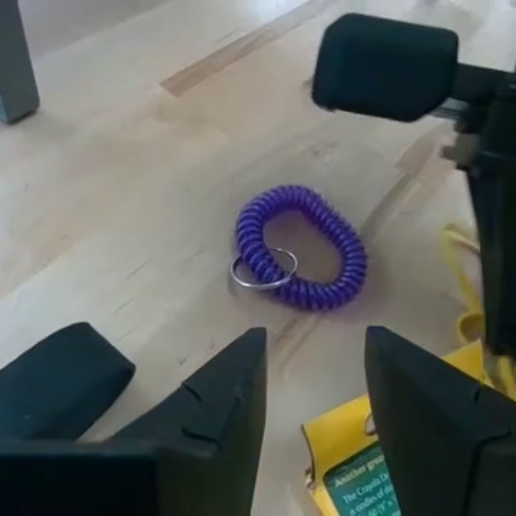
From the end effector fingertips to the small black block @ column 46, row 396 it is 0.070 m.
